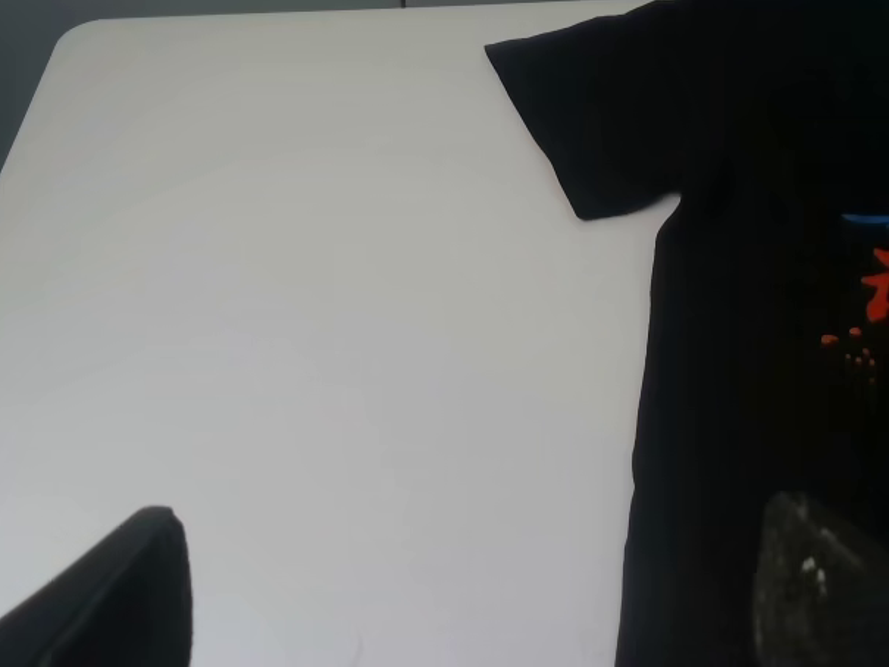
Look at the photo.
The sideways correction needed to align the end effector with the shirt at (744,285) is 16.0 centimeters to the right.
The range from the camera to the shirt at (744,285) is 46.9 centimeters.
